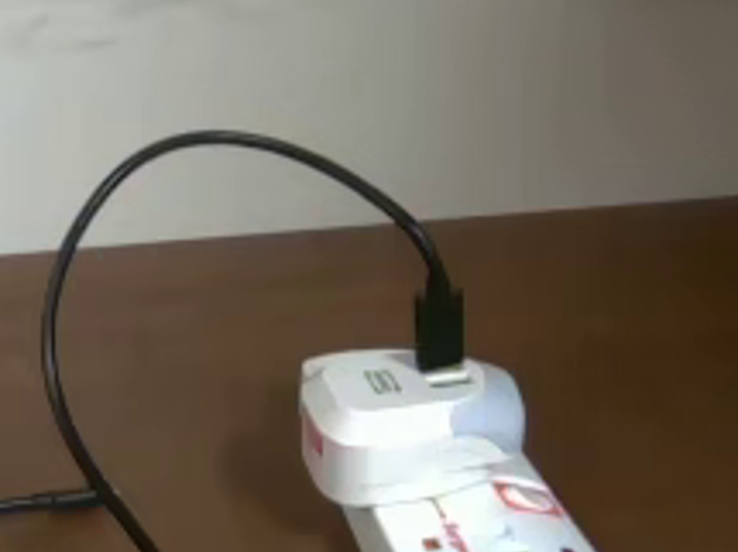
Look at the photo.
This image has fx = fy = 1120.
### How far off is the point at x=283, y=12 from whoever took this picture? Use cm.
59.6 centimeters.

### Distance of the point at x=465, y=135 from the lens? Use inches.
25.9 inches.

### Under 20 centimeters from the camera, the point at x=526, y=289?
No.

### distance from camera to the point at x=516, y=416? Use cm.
38.5 centimeters.

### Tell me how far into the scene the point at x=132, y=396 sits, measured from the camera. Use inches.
18.7 inches.

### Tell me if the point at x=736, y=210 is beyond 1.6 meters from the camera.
No.

